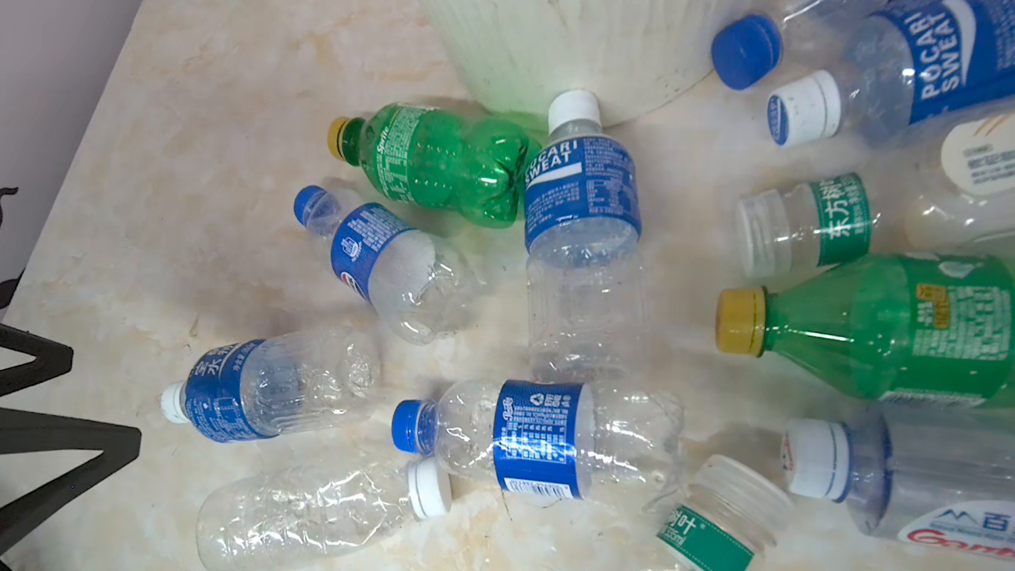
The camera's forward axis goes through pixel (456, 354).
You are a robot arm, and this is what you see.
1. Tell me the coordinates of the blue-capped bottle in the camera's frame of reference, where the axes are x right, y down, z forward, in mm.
(47, 44, 233)
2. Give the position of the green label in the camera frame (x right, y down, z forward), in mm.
(117, 85, 212)
